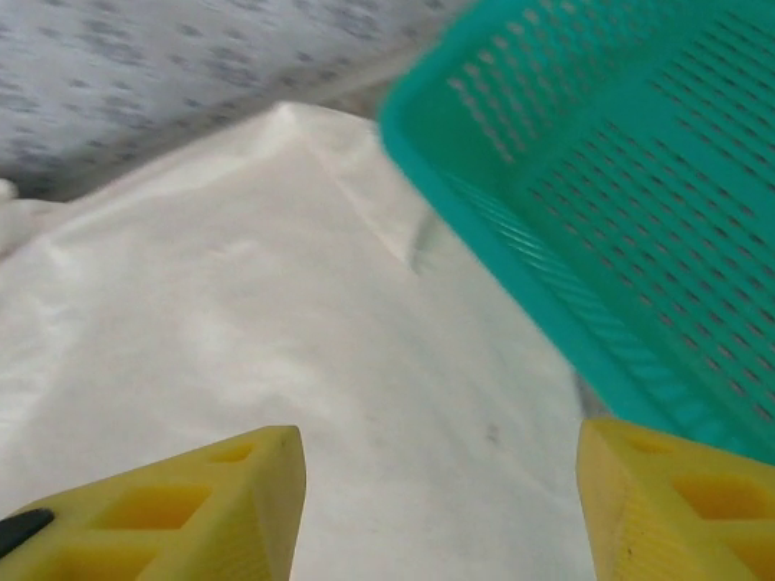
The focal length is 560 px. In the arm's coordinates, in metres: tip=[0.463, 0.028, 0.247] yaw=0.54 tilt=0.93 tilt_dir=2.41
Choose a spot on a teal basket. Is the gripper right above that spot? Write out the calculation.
Teal basket: at (652, 128)
Spot straight below the gripper: (607, 476)
Gap right in the image ≈ 0.053 m
Gap up in the image ≈ 0.190 m
Image right, in the arm's axes = (cos(yaw), sin(yaw)) = (cos(0.54), sin(0.54)) = (0.858, 0.514)
Image up, in the arm's axes = (-sin(yaw), cos(yaw)) = (-0.514, 0.858)
Move = gap right * image right + gap up * image up = 0.053 * (0.858, 0.514) + 0.190 * (-0.514, 0.858) = (-0.052, 0.190) m
New position = tip + move = (0.463, 0.028) + (-0.052, 0.190) = (0.411, 0.218) m
Distance to move = sqrt((-0.052)^2 + 0.190^2) = 0.197 m
Lined up (within 0.02 m)? 0.197 >= 0.02, so no
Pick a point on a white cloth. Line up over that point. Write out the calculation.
White cloth: at (223, 294)
Spot straight below the gripper: (607, 476)
Gap right in the image ≈ -0.262 m
Gap up in the image ≈ 0.133 m
Image right, in the arm's axes = (cos(yaw), sin(yaw)) = (cos(0.54), sin(0.54)) = (0.858, 0.514)
Image up, in the arm's axes = (-sin(yaw), cos(yaw)) = (-0.514, 0.858)
Move = gap right * image right + gap up * image up = -0.262 * (0.858, 0.514) + 0.133 * (-0.514, 0.858) = (-0.293, -0.021) m
New position = tip + move = (0.463, 0.028) + (-0.293, -0.021) = (0.170, 0.007) m
Distance to move = sqrt((-0.293)^2 + (-0.021)^2) = 0.294 m
Lined up already (within 0.02 m)? 0.294 >= 0.02, so no
